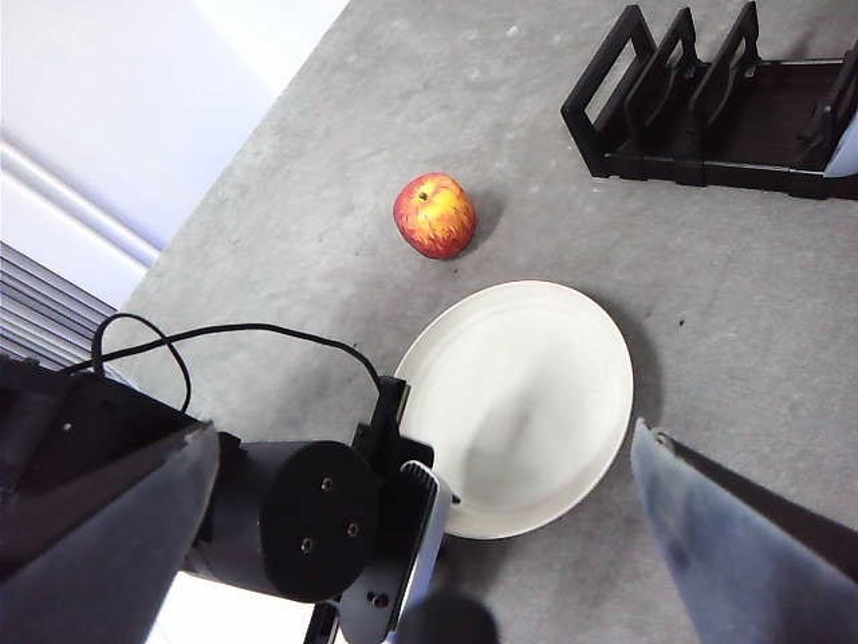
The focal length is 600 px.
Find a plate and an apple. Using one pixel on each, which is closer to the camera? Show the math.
Plate: pixel (516, 374), depth ≈ 46.6 cm
Apple: pixel (433, 211), depth ≈ 52.8 cm
Comparison: 46.6 < 52.8
Closer to the camera: plate
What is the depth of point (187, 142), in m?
1.42
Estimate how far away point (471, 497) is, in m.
0.43
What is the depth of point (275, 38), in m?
1.36
